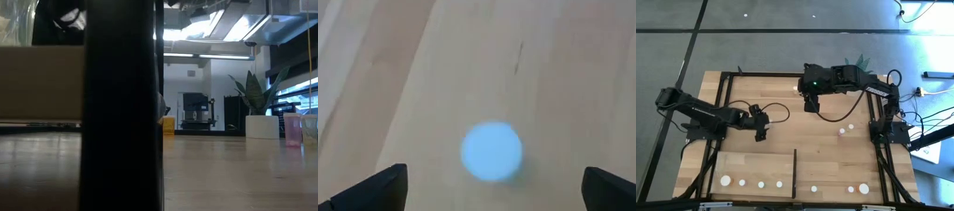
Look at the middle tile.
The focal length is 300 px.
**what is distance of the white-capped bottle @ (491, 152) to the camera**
~13.2 cm.

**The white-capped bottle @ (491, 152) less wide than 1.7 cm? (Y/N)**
N.

